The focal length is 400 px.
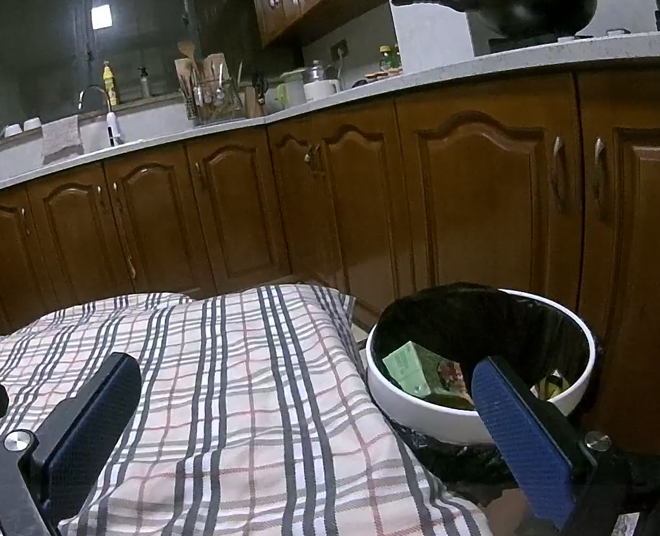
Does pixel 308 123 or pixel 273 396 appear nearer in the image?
pixel 273 396

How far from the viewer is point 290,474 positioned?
24.2 centimetres

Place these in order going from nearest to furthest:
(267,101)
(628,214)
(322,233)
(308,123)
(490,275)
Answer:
1. (628,214)
2. (490,275)
3. (308,123)
4. (322,233)
5. (267,101)

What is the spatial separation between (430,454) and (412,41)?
1207mm

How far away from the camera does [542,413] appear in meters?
0.083

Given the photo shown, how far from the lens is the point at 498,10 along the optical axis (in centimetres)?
68.4

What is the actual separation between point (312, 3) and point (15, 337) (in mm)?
1631

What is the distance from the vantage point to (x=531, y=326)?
0.369 metres

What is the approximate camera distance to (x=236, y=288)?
1721mm

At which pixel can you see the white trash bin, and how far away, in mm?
(425,405), 250 mm

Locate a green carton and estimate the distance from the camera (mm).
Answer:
(404, 366), 295 mm

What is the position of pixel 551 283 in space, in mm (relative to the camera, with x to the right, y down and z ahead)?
(377, 31, 606)

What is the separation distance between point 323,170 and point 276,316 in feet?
2.795

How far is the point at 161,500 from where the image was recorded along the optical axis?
220 mm

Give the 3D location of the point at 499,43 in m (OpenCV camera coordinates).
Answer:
(0.395, -0.500, 0.746)

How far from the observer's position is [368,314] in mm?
1278

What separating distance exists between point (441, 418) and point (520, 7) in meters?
0.830

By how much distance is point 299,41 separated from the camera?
2.034 m

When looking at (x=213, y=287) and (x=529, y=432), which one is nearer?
(x=529, y=432)
